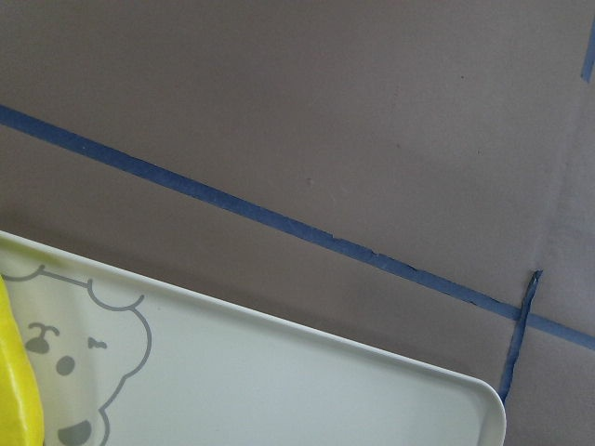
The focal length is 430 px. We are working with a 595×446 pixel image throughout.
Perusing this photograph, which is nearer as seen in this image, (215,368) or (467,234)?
(215,368)

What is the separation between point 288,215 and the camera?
0.28 metres

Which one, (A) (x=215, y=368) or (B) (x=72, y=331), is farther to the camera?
(A) (x=215, y=368)

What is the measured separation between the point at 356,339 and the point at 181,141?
17.1 cm

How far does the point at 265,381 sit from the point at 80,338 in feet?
0.36

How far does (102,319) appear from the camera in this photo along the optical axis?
0.797 ft

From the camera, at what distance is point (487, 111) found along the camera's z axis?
329mm

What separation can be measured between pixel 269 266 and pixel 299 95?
0.11 m

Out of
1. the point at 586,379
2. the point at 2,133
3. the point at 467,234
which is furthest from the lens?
the point at 586,379

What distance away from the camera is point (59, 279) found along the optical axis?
237 millimetres

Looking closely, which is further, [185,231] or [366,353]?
[366,353]

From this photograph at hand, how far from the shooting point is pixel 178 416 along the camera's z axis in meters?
0.25

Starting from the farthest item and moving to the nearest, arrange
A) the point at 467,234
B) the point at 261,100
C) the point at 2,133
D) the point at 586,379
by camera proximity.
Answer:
the point at 586,379 → the point at 467,234 → the point at 261,100 → the point at 2,133

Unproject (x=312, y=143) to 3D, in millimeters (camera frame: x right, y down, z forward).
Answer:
(10, -54, 287)

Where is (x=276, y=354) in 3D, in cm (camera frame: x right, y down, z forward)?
(-1.3, 8.1, 27.2)

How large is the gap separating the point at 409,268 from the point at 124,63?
226mm

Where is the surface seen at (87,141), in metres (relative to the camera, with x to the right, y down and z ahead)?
(-0.120, -0.048, 0.248)

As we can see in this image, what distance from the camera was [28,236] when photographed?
236 mm

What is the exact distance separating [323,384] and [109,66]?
235 millimetres

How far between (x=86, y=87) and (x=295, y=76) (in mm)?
127

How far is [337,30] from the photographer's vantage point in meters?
0.30

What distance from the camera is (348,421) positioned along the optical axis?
0.28 m

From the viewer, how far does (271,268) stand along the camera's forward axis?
27.6 cm
